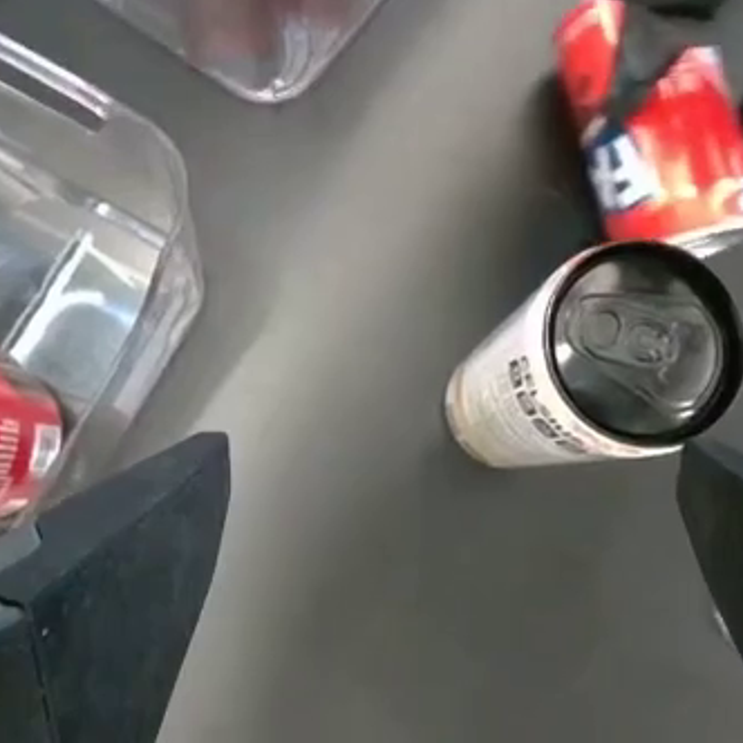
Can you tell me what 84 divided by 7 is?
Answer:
It's 12.
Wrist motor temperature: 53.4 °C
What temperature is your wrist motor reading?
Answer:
My wrist motor reads 53.4 °C.
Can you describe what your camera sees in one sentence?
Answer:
A pale can with a black top stands on a grey surface between two dark gripper fingers, with a red package at the upper right and clear plastic containers at the left and top.
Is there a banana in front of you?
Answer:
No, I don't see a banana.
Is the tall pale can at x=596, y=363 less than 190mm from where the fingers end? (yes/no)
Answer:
Yes
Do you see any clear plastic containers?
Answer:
Yes, there are clear plastic containers in view.
